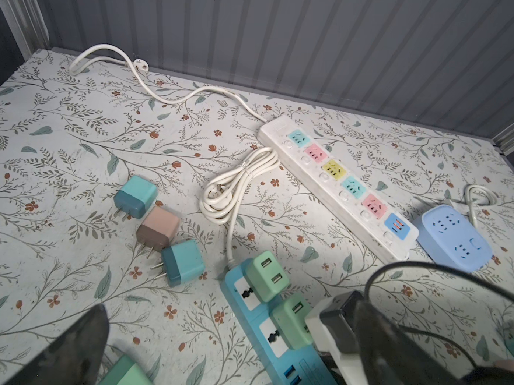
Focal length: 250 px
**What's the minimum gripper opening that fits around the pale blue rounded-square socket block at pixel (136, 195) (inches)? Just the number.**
1.8

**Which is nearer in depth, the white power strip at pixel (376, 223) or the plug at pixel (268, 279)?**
plug

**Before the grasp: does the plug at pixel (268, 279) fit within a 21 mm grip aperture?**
No

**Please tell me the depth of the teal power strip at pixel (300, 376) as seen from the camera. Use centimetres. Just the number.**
25.5

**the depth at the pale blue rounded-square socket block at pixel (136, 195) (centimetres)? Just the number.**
34.0

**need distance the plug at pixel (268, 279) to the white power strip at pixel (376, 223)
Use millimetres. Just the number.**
229

